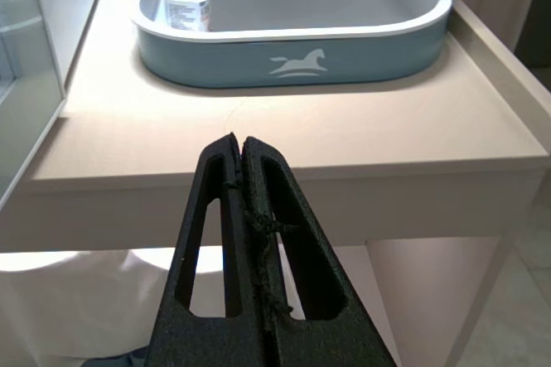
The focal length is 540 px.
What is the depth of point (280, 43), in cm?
51.9
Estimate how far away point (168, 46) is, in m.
0.546
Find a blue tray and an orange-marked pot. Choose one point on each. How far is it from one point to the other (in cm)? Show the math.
Blue tray: at (293, 53), depth ≈ 52.7 cm
Orange-marked pot: at (187, 4), depth ≈ 57.8 cm
Gap across the image ≈ 12.3 cm
Depth gap = 57.8 - 52.7 = 5.1 cm
Total distance = √(gap across the image² + depth gap²) = √(12.3² + 5.1²) = 13.3 cm
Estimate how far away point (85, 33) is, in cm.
66.3
